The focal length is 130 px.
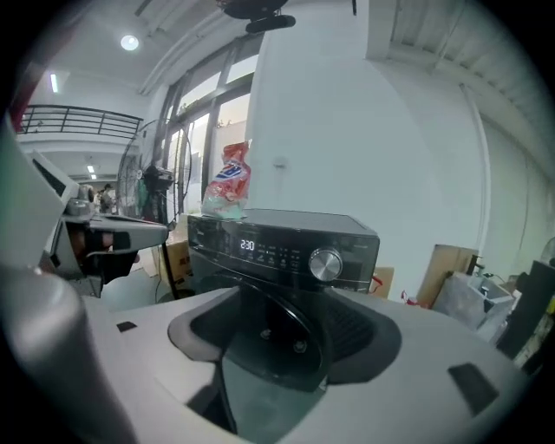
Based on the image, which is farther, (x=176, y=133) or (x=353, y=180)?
(x=176, y=133)

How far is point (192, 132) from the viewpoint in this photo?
199.4 centimetres

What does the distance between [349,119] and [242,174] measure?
1.052 m

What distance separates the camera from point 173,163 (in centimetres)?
229.5

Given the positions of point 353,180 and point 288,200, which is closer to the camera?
point 353,180

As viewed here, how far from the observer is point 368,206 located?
0.877 meters

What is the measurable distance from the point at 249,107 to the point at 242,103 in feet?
2.514

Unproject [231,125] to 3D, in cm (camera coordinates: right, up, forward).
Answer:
(-71.8, 144.2, 163.9)

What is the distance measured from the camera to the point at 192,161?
202.5 centimetres

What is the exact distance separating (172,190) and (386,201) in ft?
11.650

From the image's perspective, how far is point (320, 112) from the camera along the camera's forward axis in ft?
2.925

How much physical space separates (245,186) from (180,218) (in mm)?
1627

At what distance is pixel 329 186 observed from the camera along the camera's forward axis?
0.971 metres

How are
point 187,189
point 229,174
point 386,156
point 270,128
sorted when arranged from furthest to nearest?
point 187,189 > point 270,128 > point 386,156 > point 229,174

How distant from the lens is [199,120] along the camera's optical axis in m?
1.893

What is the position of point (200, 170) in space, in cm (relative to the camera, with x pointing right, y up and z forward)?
(-135.2, 86.5, 195.1)

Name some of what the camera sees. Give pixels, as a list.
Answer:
- lit display (246,244)

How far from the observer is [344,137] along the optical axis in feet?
2.829
